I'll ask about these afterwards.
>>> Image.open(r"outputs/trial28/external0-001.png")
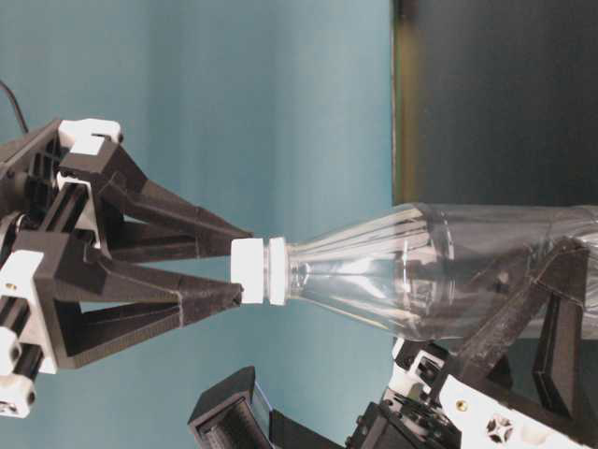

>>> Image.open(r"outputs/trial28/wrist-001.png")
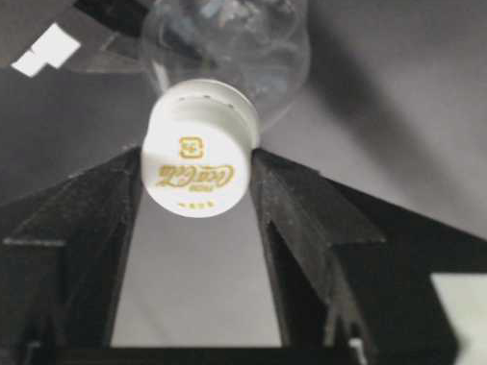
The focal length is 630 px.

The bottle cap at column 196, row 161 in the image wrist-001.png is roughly 0.03 m across.
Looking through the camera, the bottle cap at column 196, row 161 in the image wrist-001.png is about 0.15 m away.
